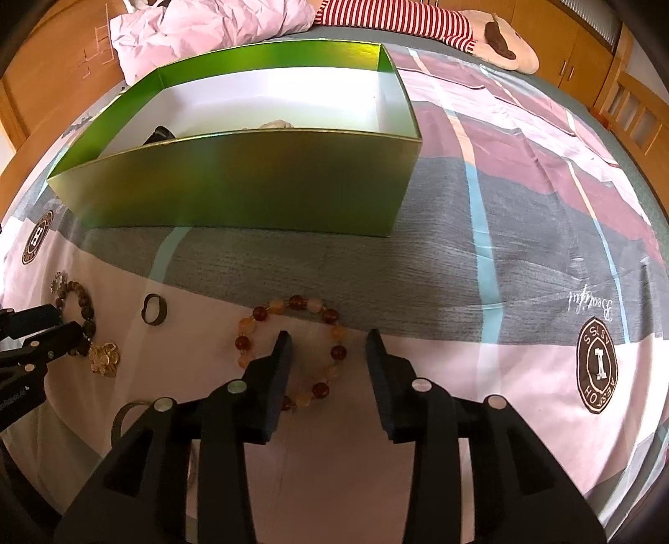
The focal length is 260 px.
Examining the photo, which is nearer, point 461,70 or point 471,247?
point 471,247

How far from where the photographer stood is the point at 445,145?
0.205m

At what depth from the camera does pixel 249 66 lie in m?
0.210

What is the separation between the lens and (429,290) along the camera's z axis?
0.140m

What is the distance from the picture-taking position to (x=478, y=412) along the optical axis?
64 millimetres

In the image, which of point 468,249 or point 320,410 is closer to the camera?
point 320,410

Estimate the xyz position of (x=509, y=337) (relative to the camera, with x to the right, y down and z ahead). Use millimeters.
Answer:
(109, 39, 126)

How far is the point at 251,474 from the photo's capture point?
9.4cm

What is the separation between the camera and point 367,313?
134mm

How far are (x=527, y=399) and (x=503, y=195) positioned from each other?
16.5cm

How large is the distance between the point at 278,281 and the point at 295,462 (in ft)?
0.319

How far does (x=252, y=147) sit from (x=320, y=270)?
0.076 meters

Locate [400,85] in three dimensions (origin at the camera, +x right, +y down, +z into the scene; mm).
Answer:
(43, -113, 122)

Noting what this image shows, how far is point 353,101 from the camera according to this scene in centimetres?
24.0

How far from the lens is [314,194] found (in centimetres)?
12.7

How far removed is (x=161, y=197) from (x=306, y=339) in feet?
0.402

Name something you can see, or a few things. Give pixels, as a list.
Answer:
- striped plush toy (417, 20)
- amber bead bracelet (264, 314)
- pink quilt (209, 28)

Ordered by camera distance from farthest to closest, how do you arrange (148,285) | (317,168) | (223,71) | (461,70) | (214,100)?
(461,70), (214,100), (223,71), (148,285), (317,168)
